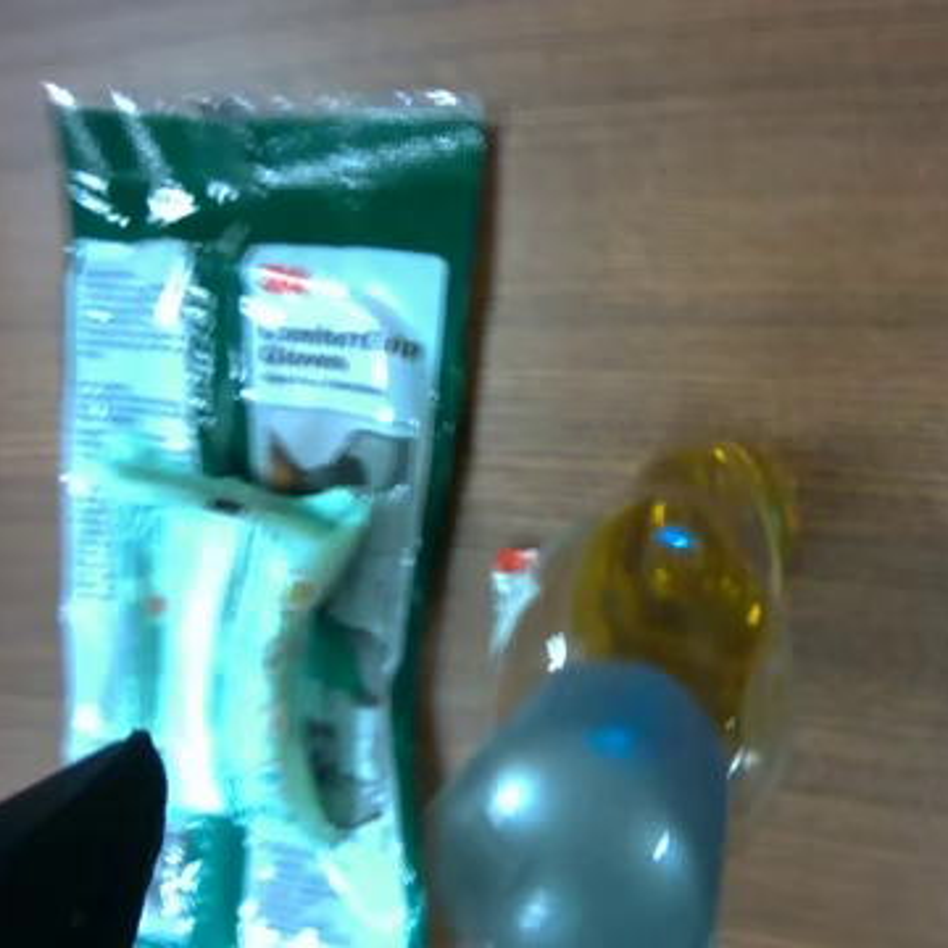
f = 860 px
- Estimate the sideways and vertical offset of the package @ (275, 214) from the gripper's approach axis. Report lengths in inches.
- You'd move 3.5 inches left and 1.4 inches up.
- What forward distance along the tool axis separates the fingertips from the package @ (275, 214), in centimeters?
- That'd be 18.7 centimeters.
